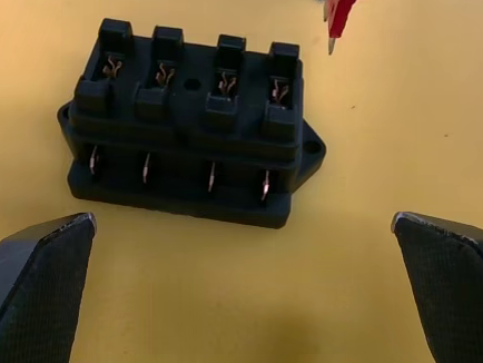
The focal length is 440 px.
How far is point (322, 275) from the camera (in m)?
0.124
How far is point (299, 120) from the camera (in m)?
0.121
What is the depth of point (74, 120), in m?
0.121
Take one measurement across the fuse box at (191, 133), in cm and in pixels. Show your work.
Actual span ≈ 5.2 cm
Opposite edges: (180, 213), (203, 46)
Span in the image = sqrt((203 - 180)^2 + (213 - 46)^2) = 169 px
